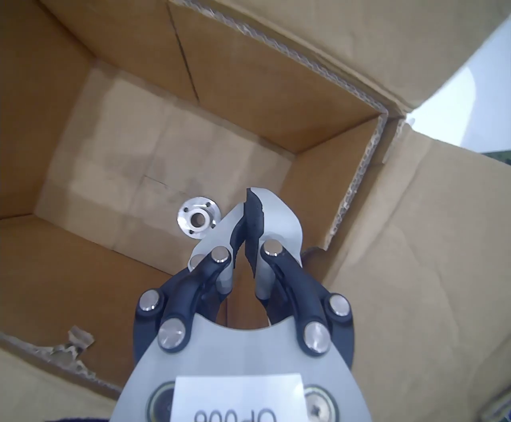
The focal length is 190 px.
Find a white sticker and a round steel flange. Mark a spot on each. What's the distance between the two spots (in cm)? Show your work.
White sticker: at (265, 397), depth ≈ 4.4 cm
Round steel flange: at (199, 214), depth ≈ 25.3 cm
Offset across the image ≈ 7.5 cm
Depth offset = 25.3 - 4.4 = 20.9 cm
Distance = √(offset across the image² + depth offset²) = √(7.5² + 20.9²) = 22.2 cm
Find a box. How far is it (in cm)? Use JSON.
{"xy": [325, 82], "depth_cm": 10.9}
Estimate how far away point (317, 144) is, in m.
0.191
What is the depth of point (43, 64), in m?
0.171
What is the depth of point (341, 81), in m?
0.104
